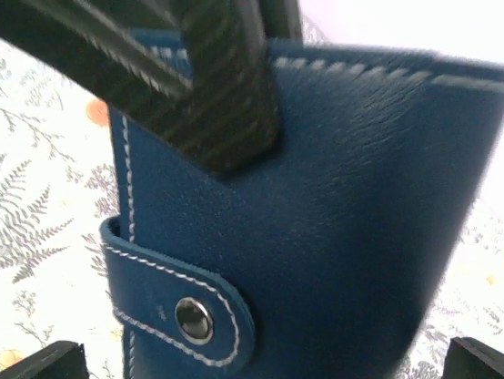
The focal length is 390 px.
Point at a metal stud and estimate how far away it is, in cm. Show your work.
Pixel: (192, 316)
Endpoints: (183, 298), (205, 343)
Apparent size = sqrt((205 - 183)^2 + (343 - 298)^2) = 50 px
True size ≈ 1.1 cm
Depth = focal length * true size / apparent size = 390 * 1.1 / 50 = 8.6 cm
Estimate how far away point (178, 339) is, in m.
0.086
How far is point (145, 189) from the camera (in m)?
0.078
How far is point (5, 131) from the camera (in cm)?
35.9
